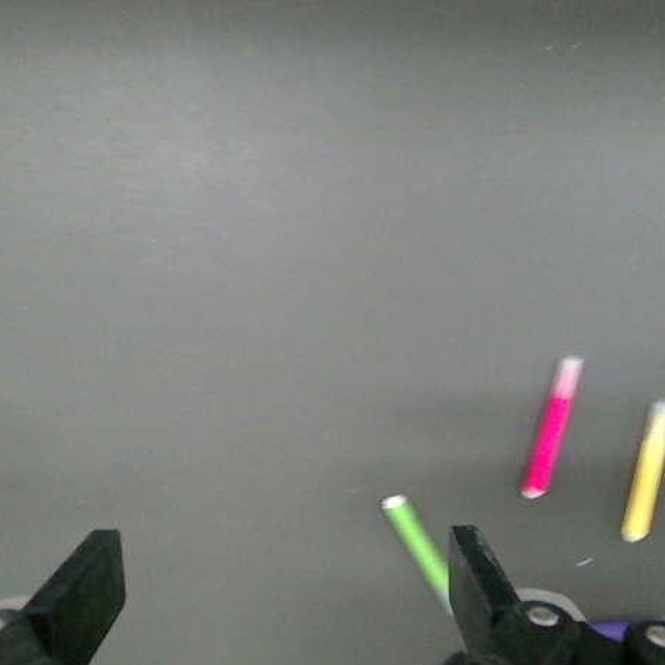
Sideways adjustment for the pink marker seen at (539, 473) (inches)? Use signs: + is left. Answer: -8.2
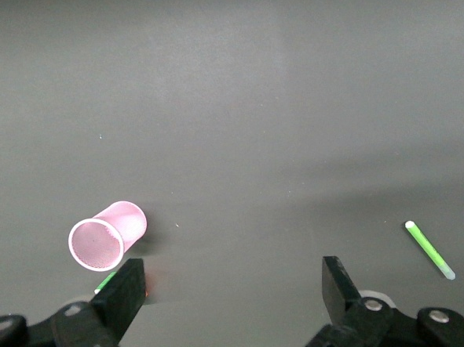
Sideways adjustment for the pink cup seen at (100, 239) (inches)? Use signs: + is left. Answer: 9.7
